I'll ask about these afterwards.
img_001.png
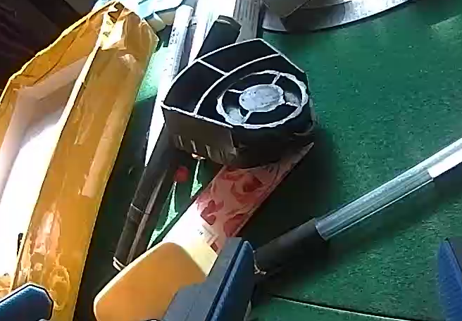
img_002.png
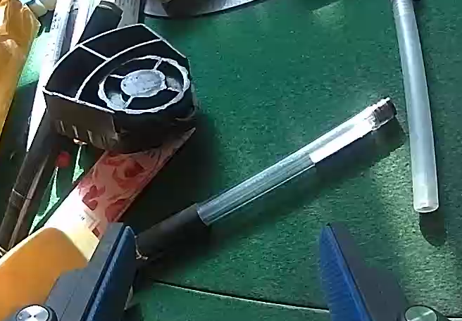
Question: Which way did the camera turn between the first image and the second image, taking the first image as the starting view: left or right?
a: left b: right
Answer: b

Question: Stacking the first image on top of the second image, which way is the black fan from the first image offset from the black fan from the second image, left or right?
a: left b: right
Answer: b

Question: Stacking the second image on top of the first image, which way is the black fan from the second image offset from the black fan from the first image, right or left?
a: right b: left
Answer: b

